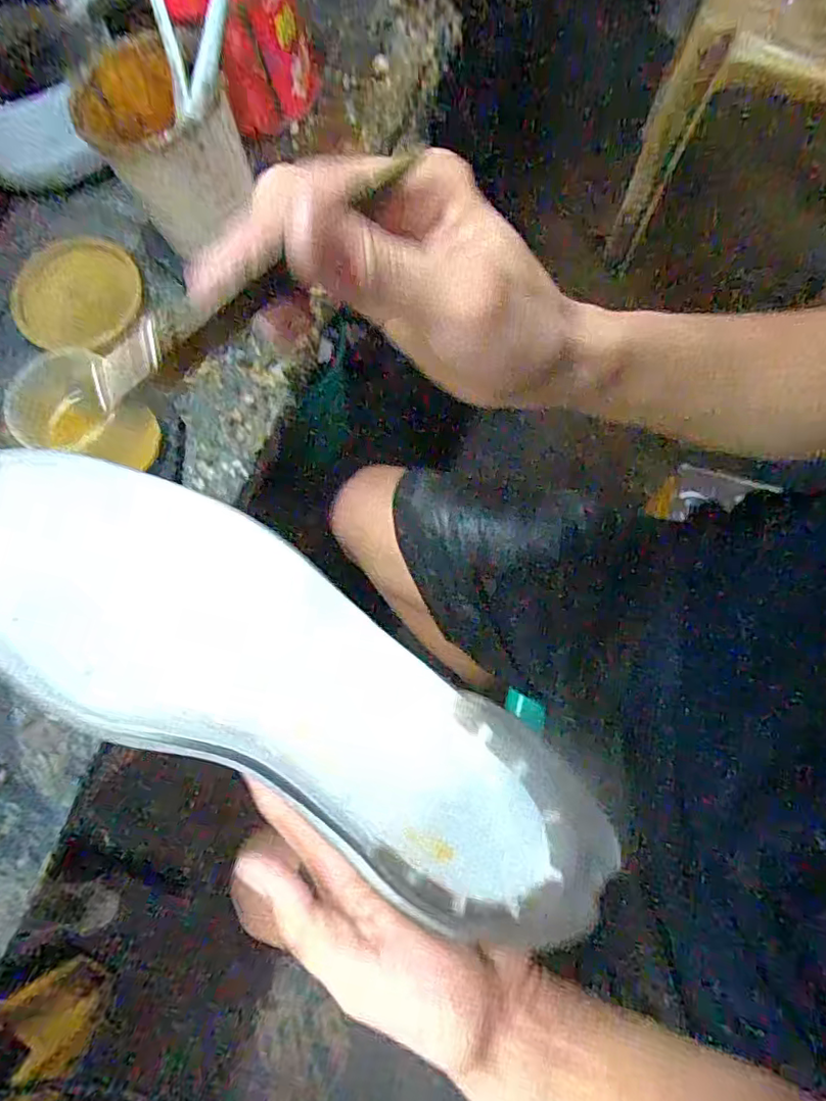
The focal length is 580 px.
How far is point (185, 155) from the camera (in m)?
0.347
